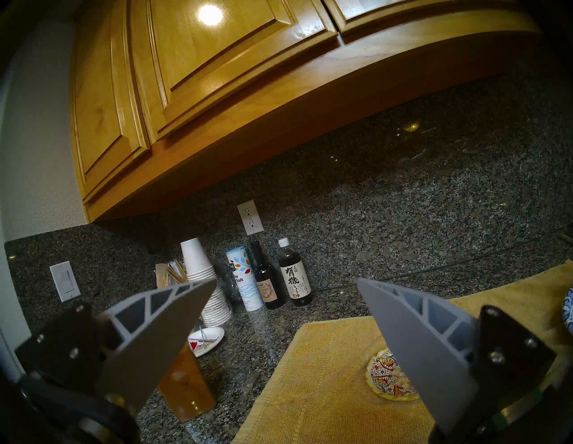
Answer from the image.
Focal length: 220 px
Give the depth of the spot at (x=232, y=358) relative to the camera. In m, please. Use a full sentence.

The spot at (x=232, y=358) is at a depth of 0.470 m.

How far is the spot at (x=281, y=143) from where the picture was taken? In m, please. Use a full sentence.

The spot at (x=281, y=143) has a depth from the camera of 0.566 m.

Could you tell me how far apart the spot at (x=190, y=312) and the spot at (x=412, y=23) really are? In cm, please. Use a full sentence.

The distance separating the spot at (x=190, y=312) and the spot at (x=412, y=23) is roughly 45.4 cm.

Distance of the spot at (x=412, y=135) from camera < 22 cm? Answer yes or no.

No

